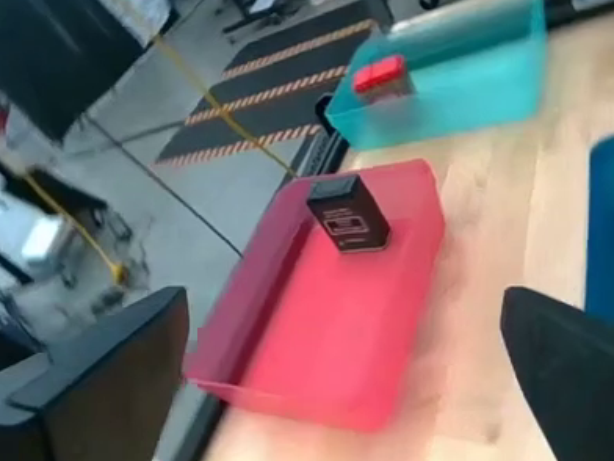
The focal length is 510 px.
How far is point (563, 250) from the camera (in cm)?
42.1
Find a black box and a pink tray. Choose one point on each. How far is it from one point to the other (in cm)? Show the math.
Black box: at (345, 207), depth ≈ 50.4 cm
Pink tray: at (303, 352), depth ≈ 49.0 cm
Offset across the image ≈ 14.6 cm
Depth offset = 50.4 - 49.0 = 1.4 cm
Total distance = sqrt(offset across the image^2 + depth offset^2) = sqrt(14.6^2 + 1.4^2) = 14.7 cm
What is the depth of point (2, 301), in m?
3.08
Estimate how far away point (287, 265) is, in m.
0.58
